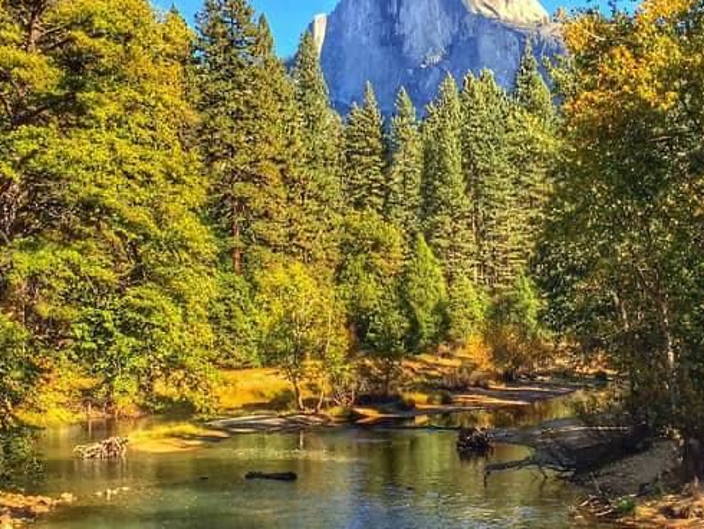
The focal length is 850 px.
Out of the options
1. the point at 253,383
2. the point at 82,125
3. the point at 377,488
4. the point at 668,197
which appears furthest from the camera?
the point at 253,383

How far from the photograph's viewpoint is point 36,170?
25397 mm

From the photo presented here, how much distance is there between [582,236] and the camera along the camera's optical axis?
3802cm

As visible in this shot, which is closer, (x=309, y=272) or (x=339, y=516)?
(x=339, y=516)

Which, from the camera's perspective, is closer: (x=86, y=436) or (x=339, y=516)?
(x=339, y=516)

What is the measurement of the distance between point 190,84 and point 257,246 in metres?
14.6

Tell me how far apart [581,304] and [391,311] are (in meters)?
29.4

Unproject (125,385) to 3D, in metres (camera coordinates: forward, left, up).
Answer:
(24.81, 6.46, -3.53)

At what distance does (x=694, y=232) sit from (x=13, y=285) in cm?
2434

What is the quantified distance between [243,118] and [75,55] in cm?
5072

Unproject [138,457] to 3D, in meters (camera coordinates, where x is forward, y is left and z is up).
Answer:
(51.62, 12.76, -11.71)

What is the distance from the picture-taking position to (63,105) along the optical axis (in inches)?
1069

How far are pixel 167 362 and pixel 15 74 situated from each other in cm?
915

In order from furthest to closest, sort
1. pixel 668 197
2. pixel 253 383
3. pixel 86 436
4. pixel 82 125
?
pixel 253 383 → pixel 86 436 → pixel 668 197 → pixel 82 125

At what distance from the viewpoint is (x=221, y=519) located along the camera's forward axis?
33054 millimetres

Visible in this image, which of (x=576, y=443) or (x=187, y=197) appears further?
(x=576, y=443)

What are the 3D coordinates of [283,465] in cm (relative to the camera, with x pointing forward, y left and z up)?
(4716, 375, -1122)

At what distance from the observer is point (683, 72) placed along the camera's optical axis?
97.7ft

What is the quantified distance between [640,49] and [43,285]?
21.9 m

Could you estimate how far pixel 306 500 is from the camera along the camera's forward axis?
3623cm

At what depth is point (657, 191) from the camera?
3216cm

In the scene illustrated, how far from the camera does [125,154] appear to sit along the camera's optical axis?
25.3 m

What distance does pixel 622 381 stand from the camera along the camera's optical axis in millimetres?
39682
